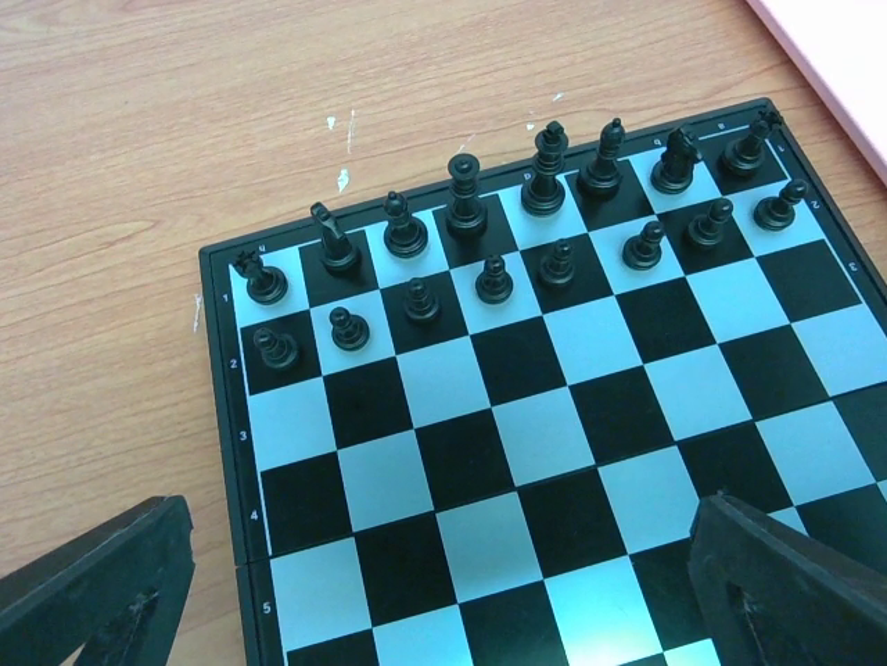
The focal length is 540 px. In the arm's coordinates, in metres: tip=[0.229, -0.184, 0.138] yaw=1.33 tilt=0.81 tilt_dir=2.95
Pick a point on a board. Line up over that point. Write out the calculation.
Board: pixel (473, 489)
Going straight down, the gripper lands at: (459, 540)
Gap right in the picture: about 0.005 m
Gap up in the picture: about 0.019 m
Picture right, in the arm's axes = (cos(yaw), sin(yaw)) = (cos(1.33), sin(1.33)) = (0.238, 0.971)
Picture up, in the arm's axes = (-sin(yaw), cos(yaw)) = (-0.971, 0.238)
Move = gap right * picture right + gap up * picture up = 0.005 * (0.238, 0.971) + 0.019 * (-0.971, 0.238) = (-0.017, 0.009) m
Goal = tip + move = (0.229, -0.184) + (-0.017, 0.009) = (0.212, -0.175) m
Length of the move = sqrt((-0.017)^2 + 0.009^2) = 0.019 m
Already lined up (within 0.02 m)? 0.019 < 0.02, so yes
